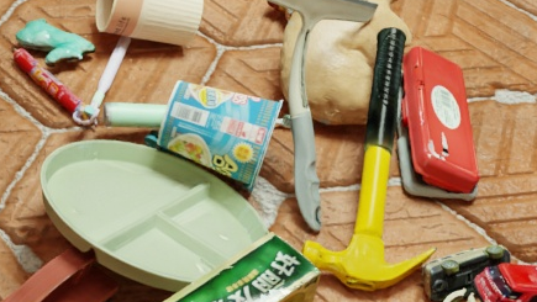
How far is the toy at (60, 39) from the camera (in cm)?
129.1
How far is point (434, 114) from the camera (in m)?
1.219
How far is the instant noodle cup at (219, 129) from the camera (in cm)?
115.3
